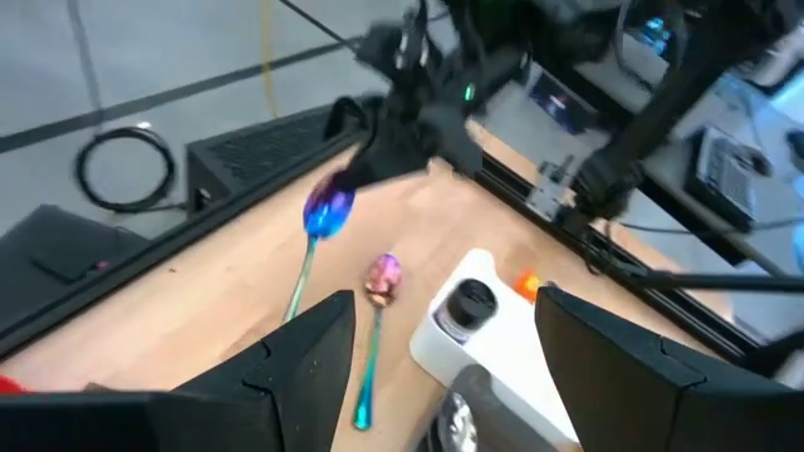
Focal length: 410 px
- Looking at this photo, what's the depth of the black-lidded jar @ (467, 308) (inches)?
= 14.8
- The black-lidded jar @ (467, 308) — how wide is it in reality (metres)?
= 0.041
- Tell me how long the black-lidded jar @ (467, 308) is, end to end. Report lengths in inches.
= 2.3
